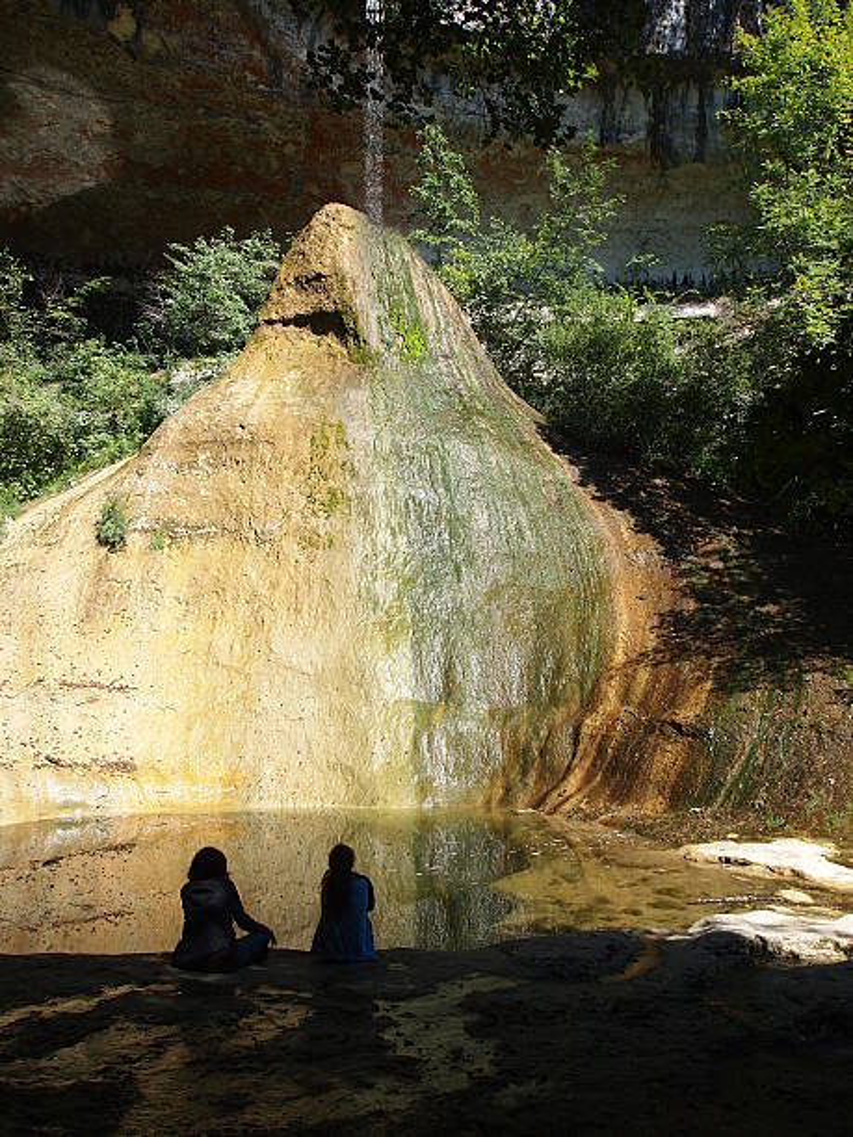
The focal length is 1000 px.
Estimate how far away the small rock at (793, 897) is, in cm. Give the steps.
Endpoints: (777, 891), (813, 903)
Real size ≈ 25.4 cm
Size in pixels = √((813 - 777)² + (903 - 891)²) = 38 px
Depth = focal length × real size / size in pixels = 1000 × 25.4 / 38 = 668.4 cm
